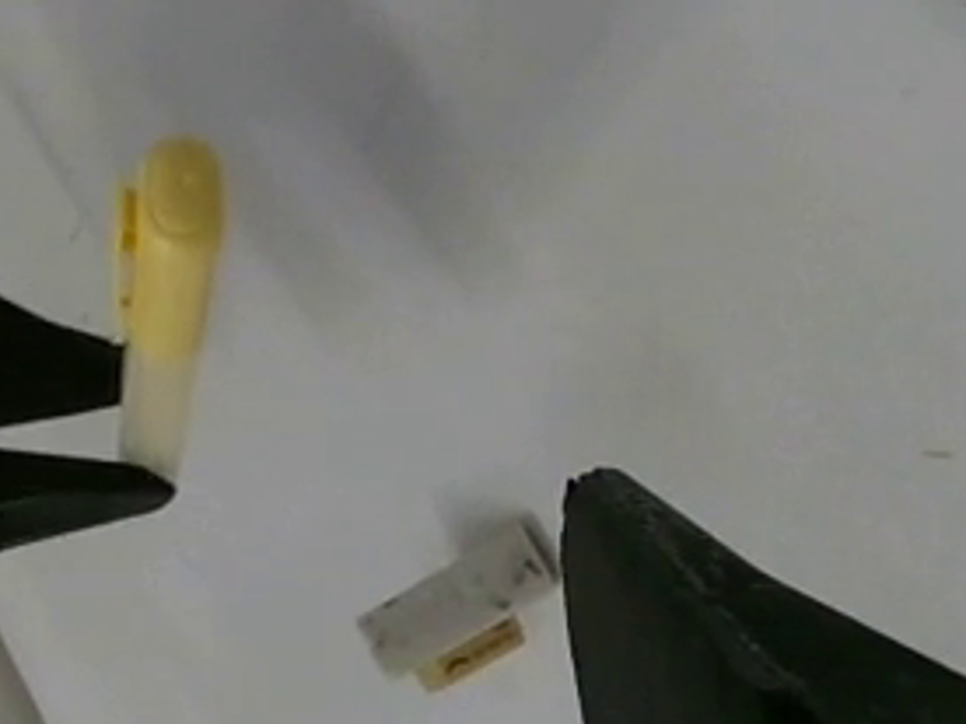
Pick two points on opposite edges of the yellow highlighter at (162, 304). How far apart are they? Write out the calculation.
True size ≈ 1.5 cm
Endpoints: (120, 298), (206, 312)
Size in pixels = √((206 − 120)² + (312 − 298)²) = 87 px
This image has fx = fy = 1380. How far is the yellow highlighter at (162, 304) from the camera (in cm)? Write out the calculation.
Depth = focal length × true size / size in pixels = 1380 × 1.5 / 87 = 23.8 cm
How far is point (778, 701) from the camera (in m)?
0.08
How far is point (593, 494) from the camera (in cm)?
13.6
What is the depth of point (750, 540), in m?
0.32
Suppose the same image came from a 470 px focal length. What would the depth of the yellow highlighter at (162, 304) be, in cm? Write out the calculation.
Depth = focal length × true size / size in pixels = 470 × 1.5 / 87 = 8.1 cm
